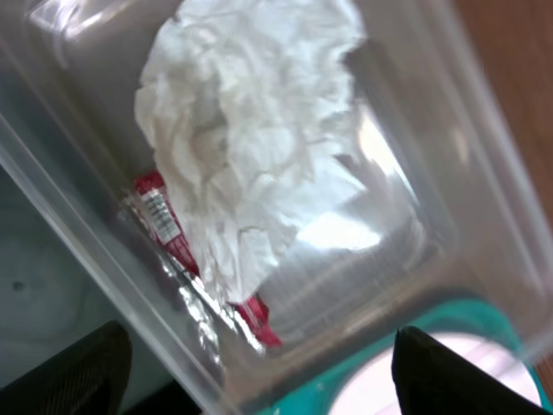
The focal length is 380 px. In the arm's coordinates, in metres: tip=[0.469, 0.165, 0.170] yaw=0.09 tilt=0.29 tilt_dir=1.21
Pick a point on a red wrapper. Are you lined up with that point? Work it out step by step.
Red wrapper: at (164, 224)
Going straight down, the gripper lands at: (233, 223)
Gap right in the image ≈ -0.041 m
Gap up in the image ≈ -0.003 m
Image right, in the arm's axes = (cos(yaw), sin(yaw)) = (cos(0.09), sin(0.09)) = (0.996, 0.090)
Image up, in the arm's axes = (-sin(yaw), cos(yaw)) = (-0.090, 0.996)
Move = gap right × image right + gap up × image up = -0.041 × (0.996, 0.090) + (-0.003) × (-0.090, 0.996) = (-0.041, -0.007) m
New position = tip + move = (0.469, 0.165) + (-0.041, -0.007) = (0.428, 0.158) m
Length of the move = √((-0.041)² + (-0.007)²) = 0.042 m
Lined up (within 0.02 m)? 0.042 ≥ 0.02, so no
